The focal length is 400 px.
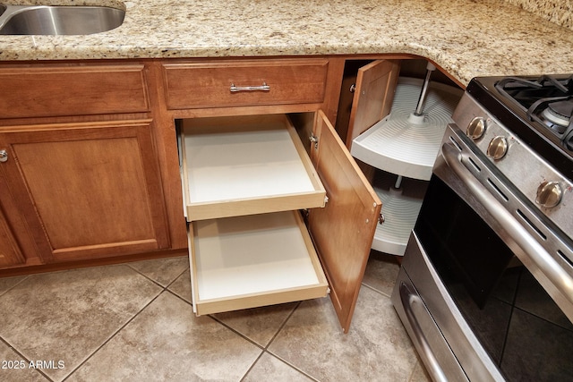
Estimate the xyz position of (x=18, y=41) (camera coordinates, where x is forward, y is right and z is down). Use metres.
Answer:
(1.03, -0.69, -0.39)

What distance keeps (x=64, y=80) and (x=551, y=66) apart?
135cm

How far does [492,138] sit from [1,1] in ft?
5.39

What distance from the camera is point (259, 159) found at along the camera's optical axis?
1.43 meters

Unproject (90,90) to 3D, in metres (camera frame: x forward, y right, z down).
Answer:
(1.11, -0.54, -0.28)

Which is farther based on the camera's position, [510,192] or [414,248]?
[414,248]

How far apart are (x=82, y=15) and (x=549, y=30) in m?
1.67

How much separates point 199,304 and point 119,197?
457 millimetres

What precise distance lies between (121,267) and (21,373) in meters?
0.47

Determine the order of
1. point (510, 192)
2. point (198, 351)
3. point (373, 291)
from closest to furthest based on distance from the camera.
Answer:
point (510, 192) → point (198, 351) → point (373, 291)

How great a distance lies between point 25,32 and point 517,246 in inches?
66.4

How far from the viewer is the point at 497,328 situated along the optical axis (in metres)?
0.92

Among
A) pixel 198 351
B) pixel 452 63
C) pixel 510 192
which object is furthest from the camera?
pixel 198 351

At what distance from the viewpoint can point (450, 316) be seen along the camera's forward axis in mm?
1062

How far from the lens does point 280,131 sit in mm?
1601

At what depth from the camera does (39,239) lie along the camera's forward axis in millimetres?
1360

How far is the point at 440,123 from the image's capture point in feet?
4.90

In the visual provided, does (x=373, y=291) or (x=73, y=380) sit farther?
(x=373, y=291)

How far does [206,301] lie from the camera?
1.21 metres

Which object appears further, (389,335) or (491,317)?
(389,335)

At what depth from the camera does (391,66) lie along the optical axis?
4.36 feet

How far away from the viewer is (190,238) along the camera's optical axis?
4.64ft

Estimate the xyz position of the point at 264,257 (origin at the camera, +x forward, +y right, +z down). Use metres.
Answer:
(1.43, -0.08, 0.24)
